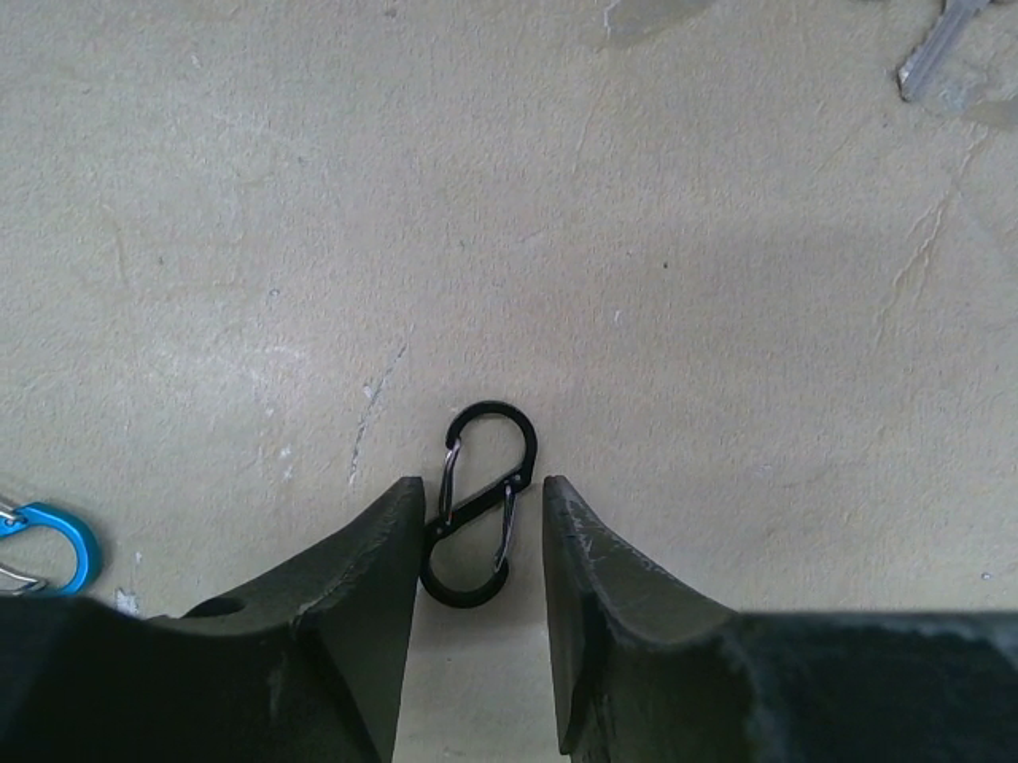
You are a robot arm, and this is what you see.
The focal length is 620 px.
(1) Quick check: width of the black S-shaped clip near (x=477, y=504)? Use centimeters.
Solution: 1.9 centimeters.
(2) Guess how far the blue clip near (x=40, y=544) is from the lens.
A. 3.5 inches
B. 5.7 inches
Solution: B
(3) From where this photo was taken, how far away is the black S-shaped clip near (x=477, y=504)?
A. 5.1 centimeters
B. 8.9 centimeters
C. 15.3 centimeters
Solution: C
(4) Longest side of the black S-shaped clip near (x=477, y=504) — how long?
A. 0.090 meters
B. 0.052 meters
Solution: B
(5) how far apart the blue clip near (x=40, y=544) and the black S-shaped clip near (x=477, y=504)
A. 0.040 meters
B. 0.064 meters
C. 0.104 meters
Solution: C
